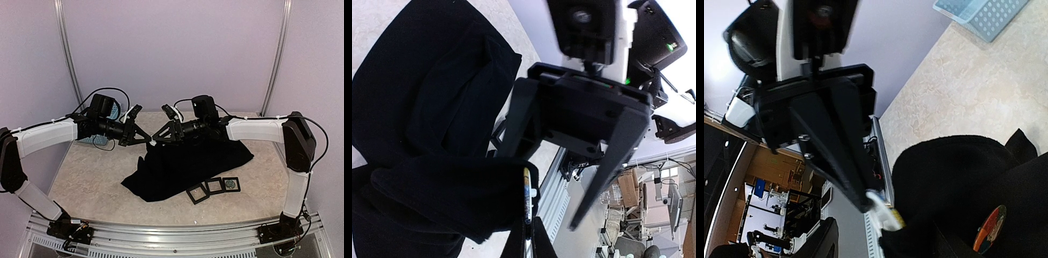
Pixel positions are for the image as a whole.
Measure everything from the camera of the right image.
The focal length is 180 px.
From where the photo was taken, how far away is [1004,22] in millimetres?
274

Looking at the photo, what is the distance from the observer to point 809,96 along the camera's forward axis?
0.111m

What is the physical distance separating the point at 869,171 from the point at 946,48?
47.6 centimetres

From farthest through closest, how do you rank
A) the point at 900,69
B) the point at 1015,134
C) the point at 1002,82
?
the point at 900,69 > the point at 1002,82 > the point at 1015,134

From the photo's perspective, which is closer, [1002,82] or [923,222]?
[923,222]

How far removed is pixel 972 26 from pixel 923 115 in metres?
0.241

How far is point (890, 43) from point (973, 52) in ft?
0.893

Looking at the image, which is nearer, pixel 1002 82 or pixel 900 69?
pixel 1002 82

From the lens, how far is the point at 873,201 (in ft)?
0.302

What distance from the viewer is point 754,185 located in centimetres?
280.7

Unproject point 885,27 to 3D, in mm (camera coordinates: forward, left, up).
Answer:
(503, -25, 311)

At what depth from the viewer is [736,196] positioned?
3.659m

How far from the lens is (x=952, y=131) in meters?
0.346

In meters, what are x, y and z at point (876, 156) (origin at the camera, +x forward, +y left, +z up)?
(0.556, 0.003, -0.084)

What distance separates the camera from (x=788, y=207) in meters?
2.827

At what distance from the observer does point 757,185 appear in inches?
109.93

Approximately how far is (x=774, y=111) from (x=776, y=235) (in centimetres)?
296.5
